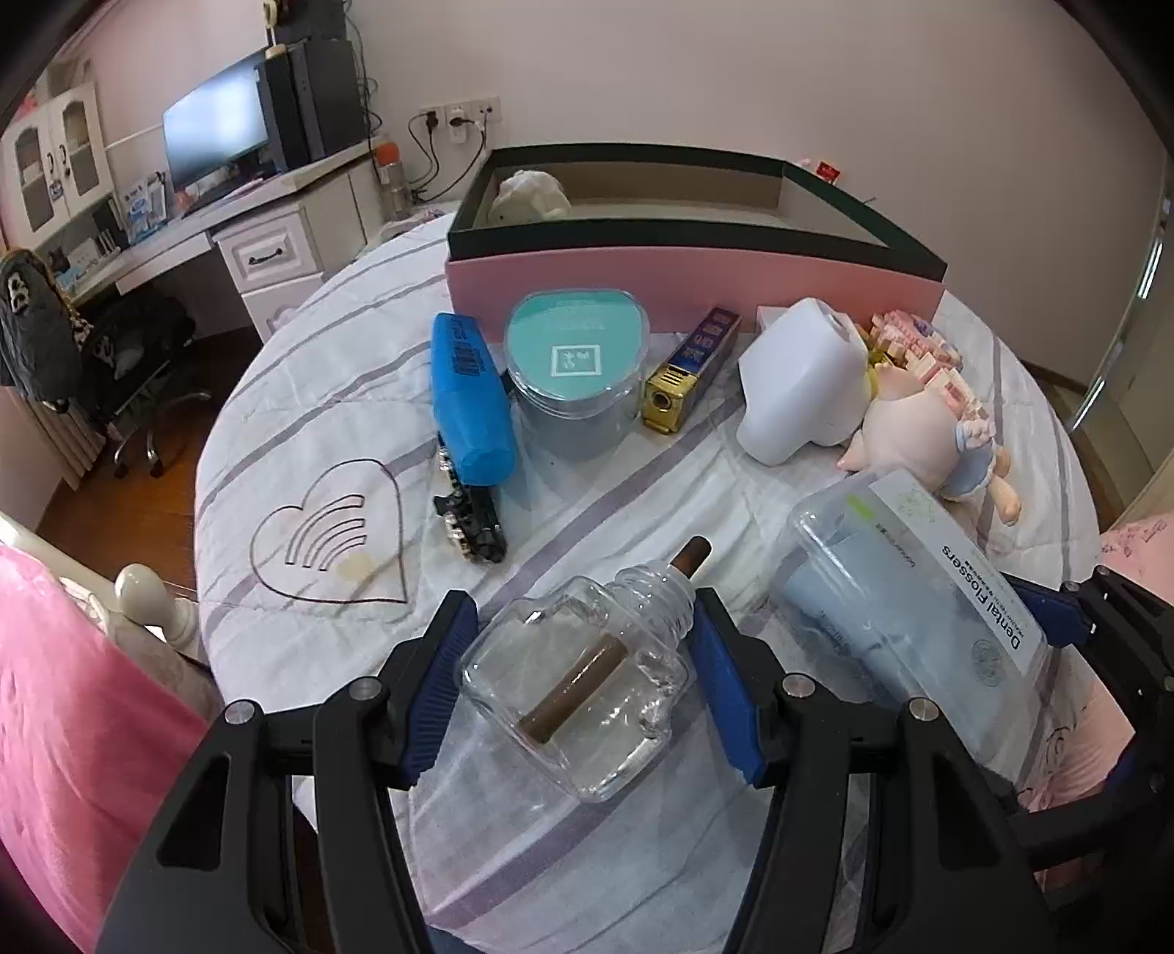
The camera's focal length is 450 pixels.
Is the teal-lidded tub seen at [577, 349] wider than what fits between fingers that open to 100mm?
No.

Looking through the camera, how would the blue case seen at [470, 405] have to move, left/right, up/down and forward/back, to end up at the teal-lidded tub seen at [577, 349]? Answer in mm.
34mm to the right, then 20mm up, then 9mm forward.

